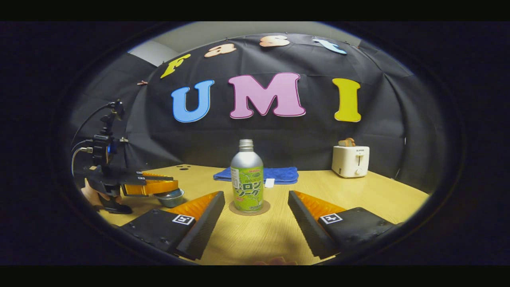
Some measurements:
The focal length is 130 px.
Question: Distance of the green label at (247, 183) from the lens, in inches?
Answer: 9 in.

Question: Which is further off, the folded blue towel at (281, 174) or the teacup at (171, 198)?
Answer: The folded blue towel.

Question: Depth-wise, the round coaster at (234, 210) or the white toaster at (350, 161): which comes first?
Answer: The round coaster.

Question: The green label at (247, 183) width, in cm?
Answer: 6 cm.

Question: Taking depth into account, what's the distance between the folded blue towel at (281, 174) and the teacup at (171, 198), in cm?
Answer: 40 cm.

